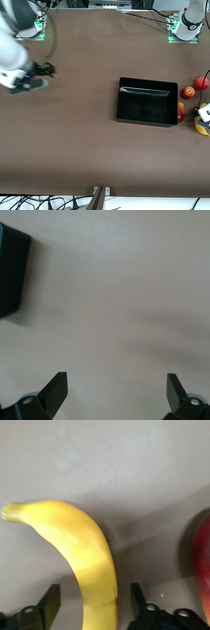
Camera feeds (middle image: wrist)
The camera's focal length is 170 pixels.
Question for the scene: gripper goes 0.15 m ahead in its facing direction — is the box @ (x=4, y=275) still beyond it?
yes
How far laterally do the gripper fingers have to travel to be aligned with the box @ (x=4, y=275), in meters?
For the box @ (x=4, y=275): 0.276 m left.
